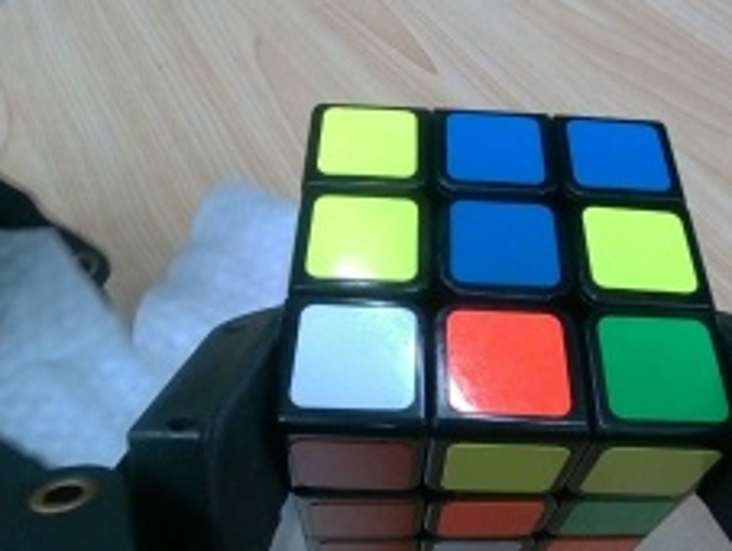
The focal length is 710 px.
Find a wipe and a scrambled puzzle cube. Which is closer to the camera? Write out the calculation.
Wipe: pixel (92, 348), depth: about 13.2 cm
Scrambled puzzle cube: pixel (497, 338), depth: about 7.8 cm
Depths: 7.8 < 13.2
Answer: scrambled puzzle cube
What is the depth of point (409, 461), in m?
0.078
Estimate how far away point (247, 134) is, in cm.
25.8
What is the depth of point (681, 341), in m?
0.081
